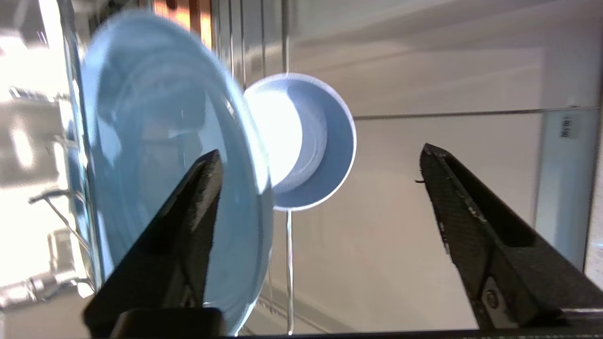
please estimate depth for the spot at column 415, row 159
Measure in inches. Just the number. 12.7
